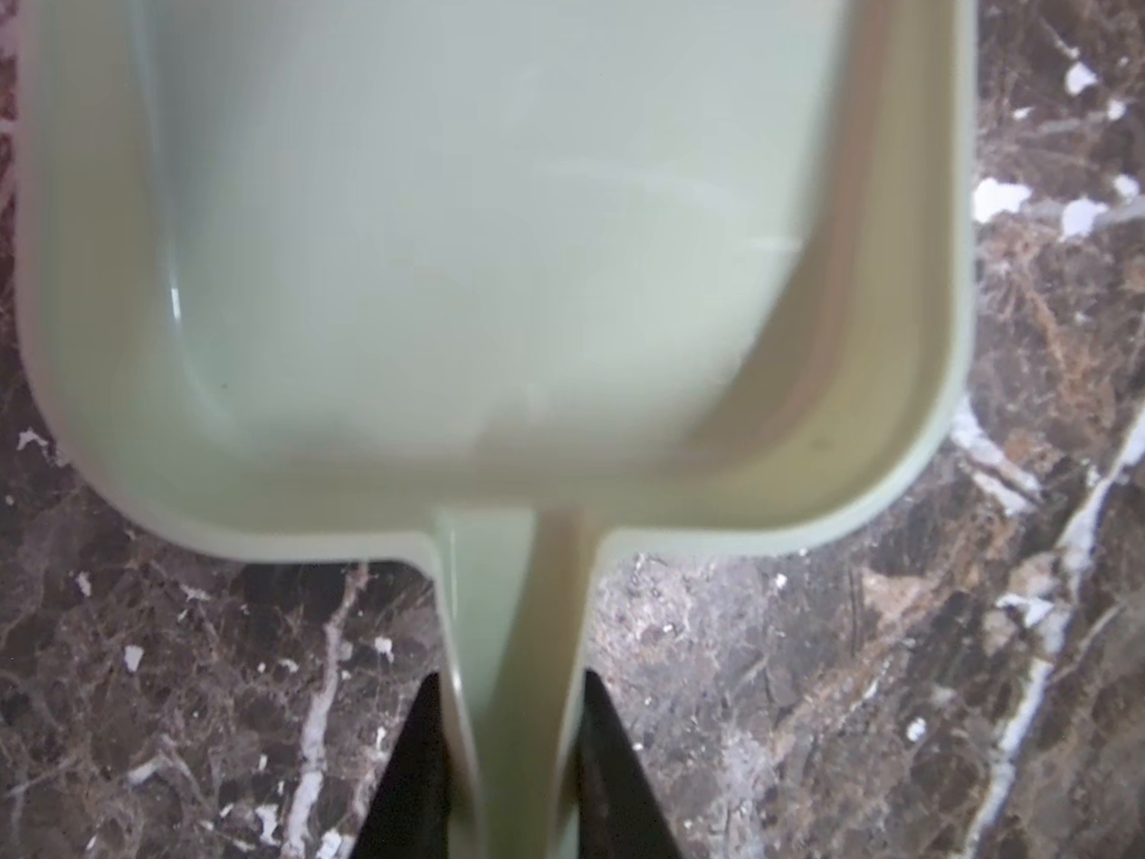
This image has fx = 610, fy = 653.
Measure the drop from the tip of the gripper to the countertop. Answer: 5.0 cm.
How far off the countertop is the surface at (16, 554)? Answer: 0.0 cm.
